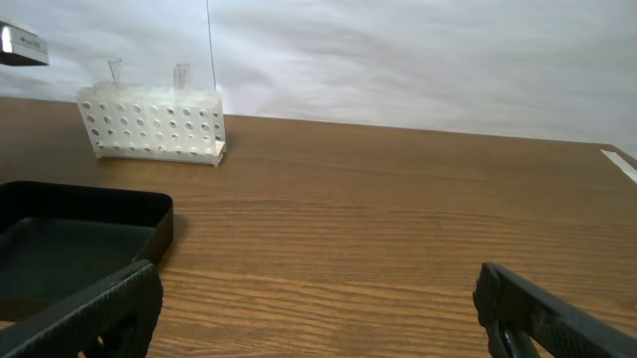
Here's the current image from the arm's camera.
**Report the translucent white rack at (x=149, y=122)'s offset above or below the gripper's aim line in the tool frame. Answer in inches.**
down 2.5 in

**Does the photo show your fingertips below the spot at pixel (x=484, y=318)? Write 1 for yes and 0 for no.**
0

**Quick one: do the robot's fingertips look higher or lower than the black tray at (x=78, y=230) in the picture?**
lower

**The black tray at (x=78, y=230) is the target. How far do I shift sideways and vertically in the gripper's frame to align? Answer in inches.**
left 10.0 in, down 5.2 in

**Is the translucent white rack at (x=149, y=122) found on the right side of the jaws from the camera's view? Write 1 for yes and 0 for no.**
0

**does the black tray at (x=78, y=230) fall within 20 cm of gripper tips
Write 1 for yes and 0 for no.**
0

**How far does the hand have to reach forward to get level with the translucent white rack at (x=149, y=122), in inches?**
13.8 in

